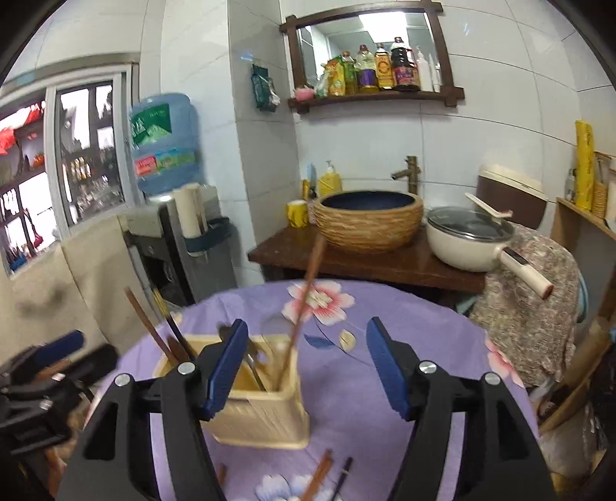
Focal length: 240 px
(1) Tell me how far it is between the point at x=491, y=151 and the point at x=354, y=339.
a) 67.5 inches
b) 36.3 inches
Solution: b) 36.3 inches
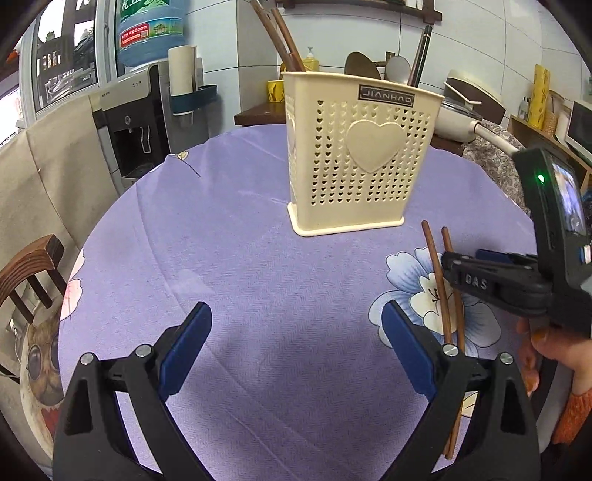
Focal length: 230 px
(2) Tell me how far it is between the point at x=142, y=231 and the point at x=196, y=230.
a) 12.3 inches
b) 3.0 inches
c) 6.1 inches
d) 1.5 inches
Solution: b) 3.0 inches
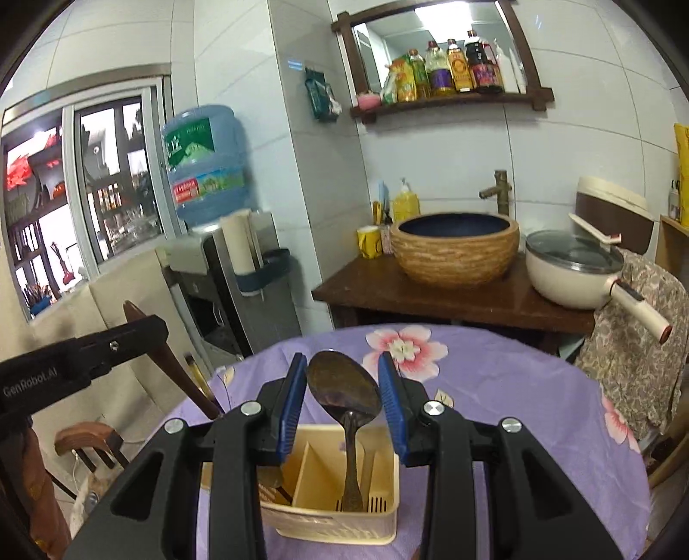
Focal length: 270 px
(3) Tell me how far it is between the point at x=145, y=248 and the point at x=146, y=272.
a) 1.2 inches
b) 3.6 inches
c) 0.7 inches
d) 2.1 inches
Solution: b) 3.6 inches
